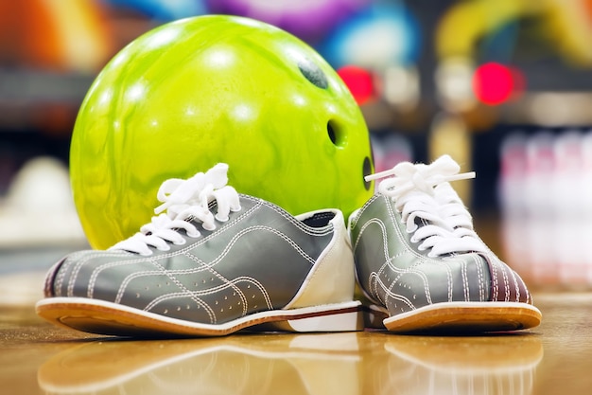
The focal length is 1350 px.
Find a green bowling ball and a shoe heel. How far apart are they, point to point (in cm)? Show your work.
Green bowling ball: pixel (215, 123), depth ~ 101.0 cm
Shoe heel: pixel (319, 321), depth ~ 95.0 cm
Difference across the image ~ 16.1 cm
Depth difference = 101.0 - 95.0 = 6.0 cm
Straight-line distance = sqrt(difference across the image**2 + depth difference**2) = sqrt(16.1**2 + 6.0**2) = 17.2 cm
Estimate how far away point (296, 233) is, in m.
0.942
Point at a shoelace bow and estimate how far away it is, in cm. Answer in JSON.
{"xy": [184, 210], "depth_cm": 91.6}
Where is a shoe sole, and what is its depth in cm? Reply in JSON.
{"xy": [171, 326], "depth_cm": 87.5}
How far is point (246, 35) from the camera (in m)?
1.085
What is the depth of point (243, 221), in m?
0.925
